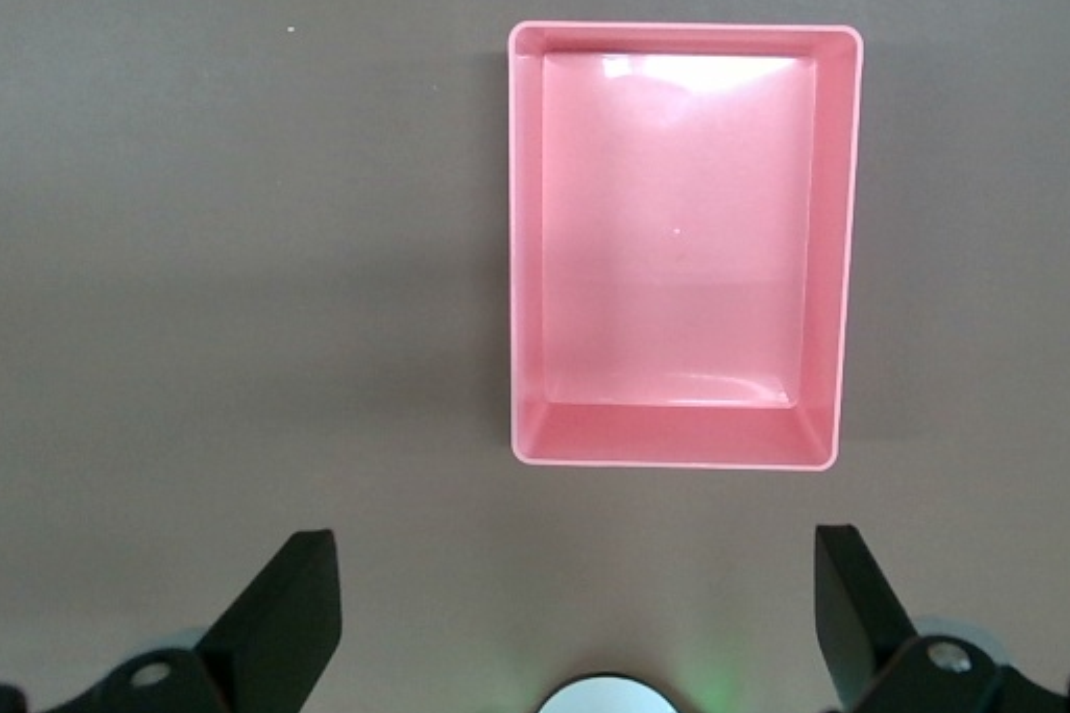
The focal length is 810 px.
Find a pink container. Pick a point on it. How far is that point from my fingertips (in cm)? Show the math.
Where the fingertips would meet: at (577, 540), depth ≈ 16.4 cm
Pink container: at (835, 247), depth ≈ 59.8 cm
Ahead = object depth − fingertip depth = 59.8 − 16.4 = 43.4 cm
Right of the fingertips ≈ 16.2 cm
Down from the fingertips ≈ -6.0 cm
Distance = √(ahead² + right² + down²) = √(43.4² + 16.2² + (-6.0)²) = 46.7 cm
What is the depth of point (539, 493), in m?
0.714
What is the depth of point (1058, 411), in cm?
68.7
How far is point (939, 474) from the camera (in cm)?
70.0
